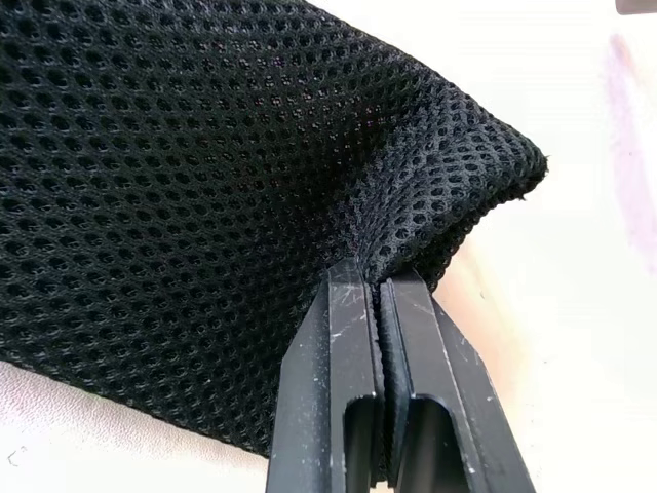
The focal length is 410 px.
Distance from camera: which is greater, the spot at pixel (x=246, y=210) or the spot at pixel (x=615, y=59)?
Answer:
The spot at pixel (x=615, y=59).
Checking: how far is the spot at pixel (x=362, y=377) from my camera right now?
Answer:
2.4in.
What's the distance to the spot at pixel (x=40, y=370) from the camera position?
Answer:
2.8in.
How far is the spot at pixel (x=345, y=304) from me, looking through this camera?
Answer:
2.8in.
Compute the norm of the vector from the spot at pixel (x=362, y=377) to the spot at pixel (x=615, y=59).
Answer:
11.3in.
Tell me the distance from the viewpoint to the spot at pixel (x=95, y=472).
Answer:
3.6in.
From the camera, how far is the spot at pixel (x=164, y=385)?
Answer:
3.2in.
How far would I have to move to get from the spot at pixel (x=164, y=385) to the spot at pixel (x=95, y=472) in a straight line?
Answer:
1.3in.
